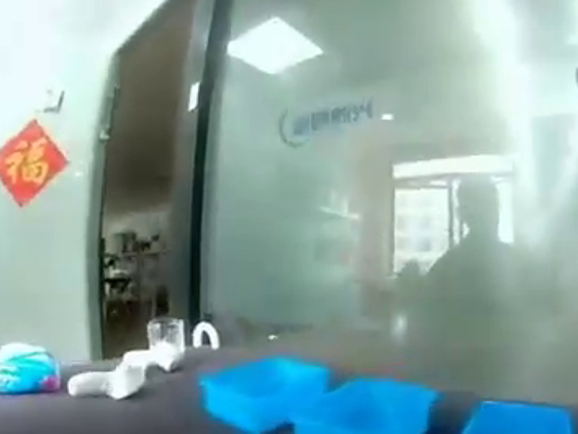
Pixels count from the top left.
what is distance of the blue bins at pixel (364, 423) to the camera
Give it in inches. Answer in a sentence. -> The blue bins at pixel (364, 423) appears at a camera distance of 15.4 in.
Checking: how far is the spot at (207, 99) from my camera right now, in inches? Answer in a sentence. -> The camera sees the spot at (207, 99) at a depth of 39.7 in.
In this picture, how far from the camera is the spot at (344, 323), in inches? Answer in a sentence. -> The camera sees the spot at (344, 323) at a depth of 26.0 in.
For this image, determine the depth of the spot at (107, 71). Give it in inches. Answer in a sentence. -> In camera coordinates, the spot at (107, 71) has a depth of 66.2 in.
